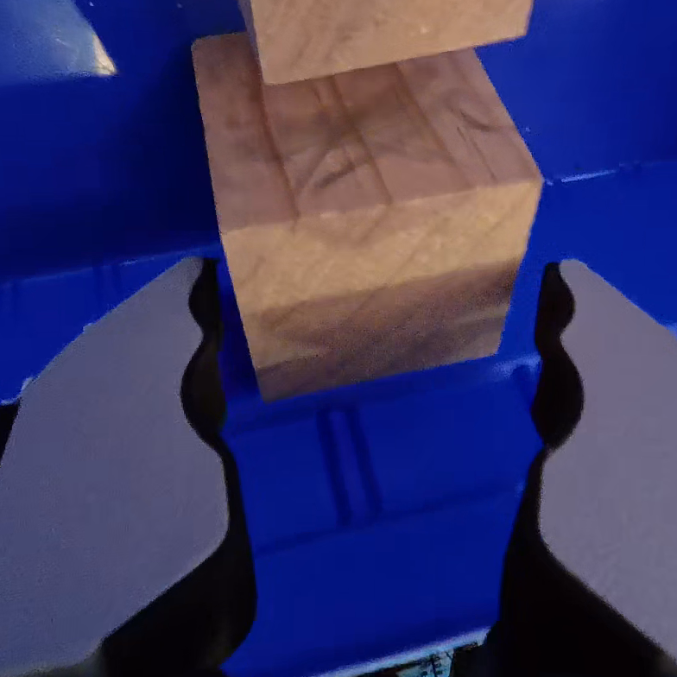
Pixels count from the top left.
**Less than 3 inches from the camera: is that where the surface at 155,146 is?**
nope

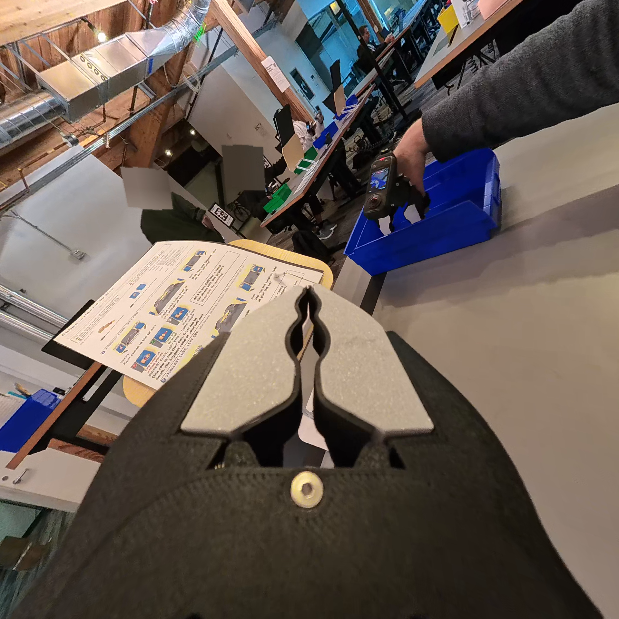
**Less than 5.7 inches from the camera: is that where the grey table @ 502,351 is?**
nope

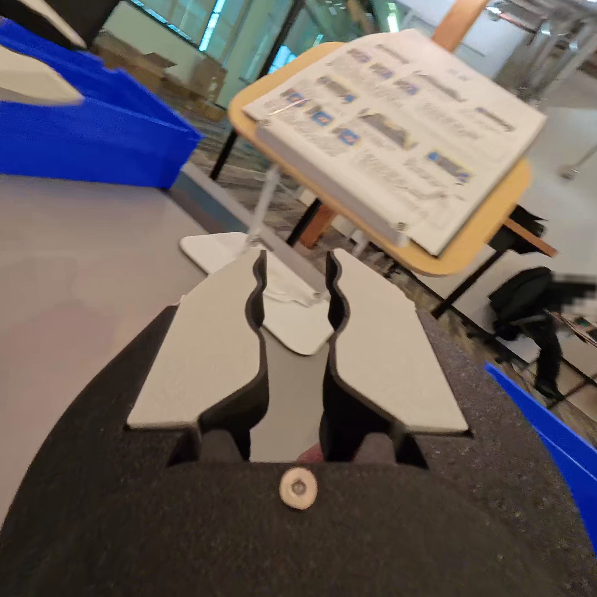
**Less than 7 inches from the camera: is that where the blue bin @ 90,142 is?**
nope

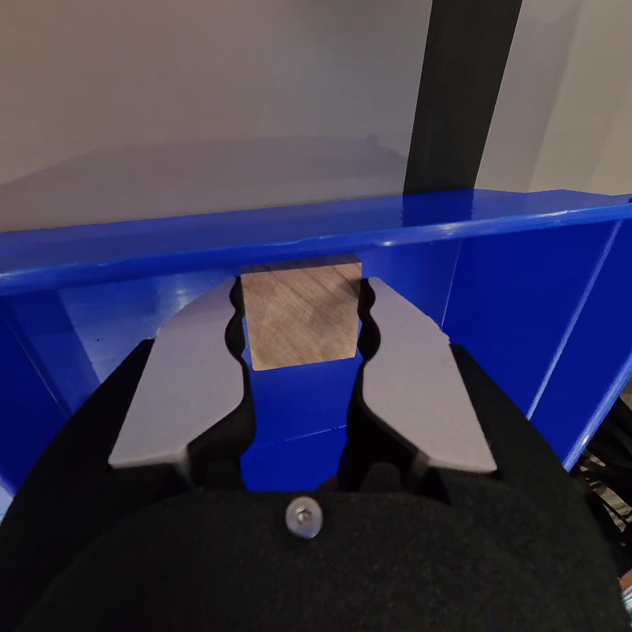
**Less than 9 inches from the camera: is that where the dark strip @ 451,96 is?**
yep

